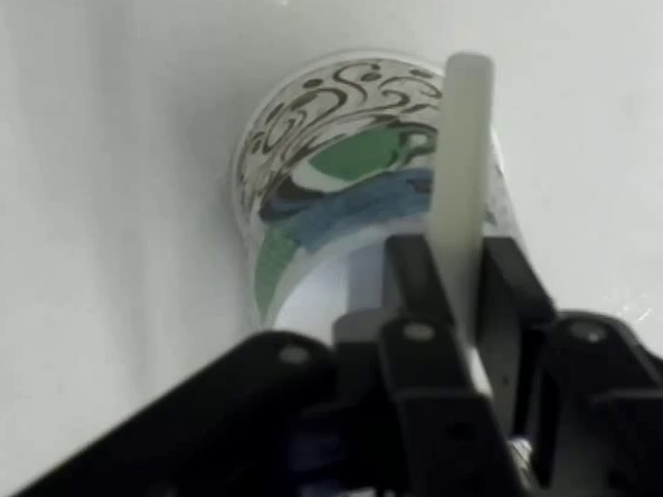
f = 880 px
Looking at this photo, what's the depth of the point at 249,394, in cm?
11.1 cm.
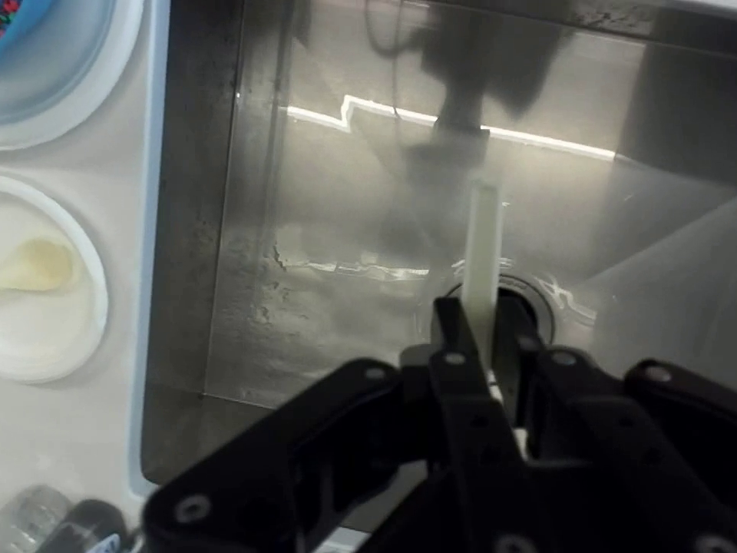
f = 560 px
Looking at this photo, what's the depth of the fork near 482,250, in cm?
15.9 cm.
